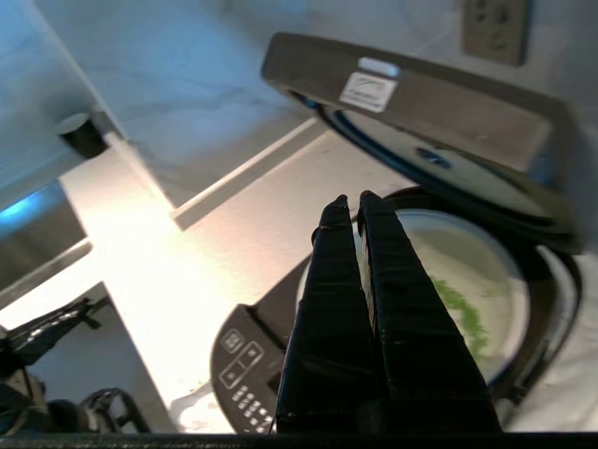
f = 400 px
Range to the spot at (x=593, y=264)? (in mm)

Depth: 515 mm.

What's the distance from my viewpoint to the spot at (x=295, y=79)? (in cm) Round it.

29 cm from the camera.

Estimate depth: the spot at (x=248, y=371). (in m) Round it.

It's about 0.39 m away.

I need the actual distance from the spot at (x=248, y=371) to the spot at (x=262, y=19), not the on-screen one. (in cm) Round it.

Just about 60 cm.

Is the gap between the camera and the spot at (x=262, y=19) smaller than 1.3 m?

yes

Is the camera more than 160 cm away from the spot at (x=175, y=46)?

no

